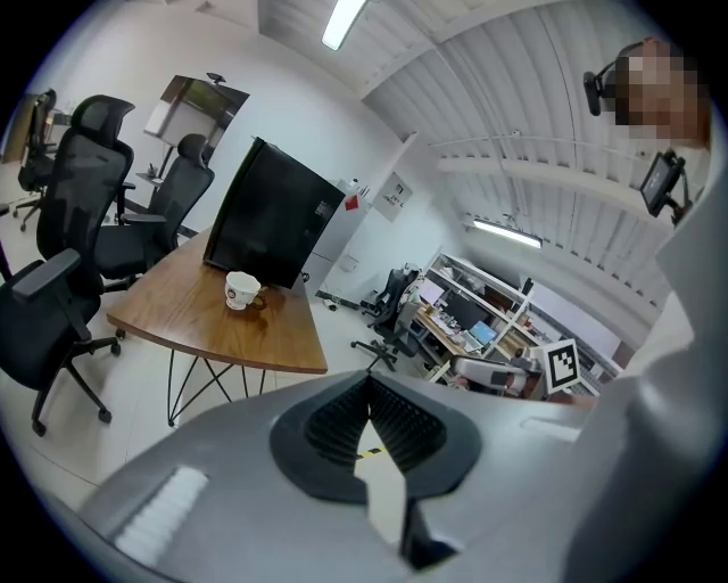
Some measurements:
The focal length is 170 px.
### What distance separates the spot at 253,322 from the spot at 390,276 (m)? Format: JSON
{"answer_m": 2.48}

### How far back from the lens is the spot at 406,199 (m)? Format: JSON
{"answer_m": 2.46}

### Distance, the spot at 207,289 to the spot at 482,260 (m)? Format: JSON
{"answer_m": 4.76}

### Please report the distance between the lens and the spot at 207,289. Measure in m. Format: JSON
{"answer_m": 0.42}

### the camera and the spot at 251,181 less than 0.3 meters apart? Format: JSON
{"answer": false}

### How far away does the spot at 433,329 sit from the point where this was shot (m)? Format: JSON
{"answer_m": 2.06}

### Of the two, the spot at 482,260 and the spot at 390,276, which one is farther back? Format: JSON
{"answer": "spot at 482,260"}

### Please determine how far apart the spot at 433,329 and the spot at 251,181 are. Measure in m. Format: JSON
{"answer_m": 2.19}

